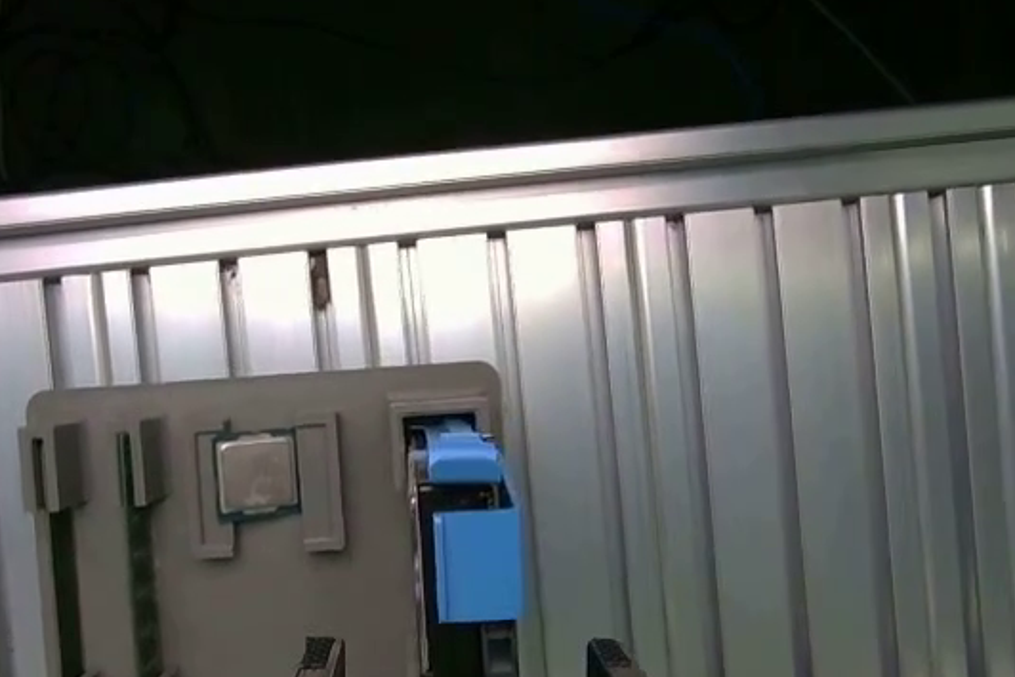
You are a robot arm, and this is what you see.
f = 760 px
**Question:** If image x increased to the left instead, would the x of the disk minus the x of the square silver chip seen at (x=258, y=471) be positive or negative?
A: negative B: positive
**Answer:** A

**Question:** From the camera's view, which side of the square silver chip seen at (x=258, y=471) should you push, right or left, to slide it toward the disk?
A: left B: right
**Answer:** A

